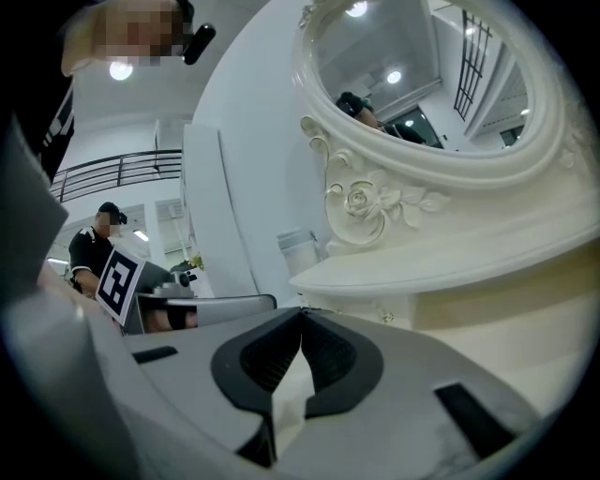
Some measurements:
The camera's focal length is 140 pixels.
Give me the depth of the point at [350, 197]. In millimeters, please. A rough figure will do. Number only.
241
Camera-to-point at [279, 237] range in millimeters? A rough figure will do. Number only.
337
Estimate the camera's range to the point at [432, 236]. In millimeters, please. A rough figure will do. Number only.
174
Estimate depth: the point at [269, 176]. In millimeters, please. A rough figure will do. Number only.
507
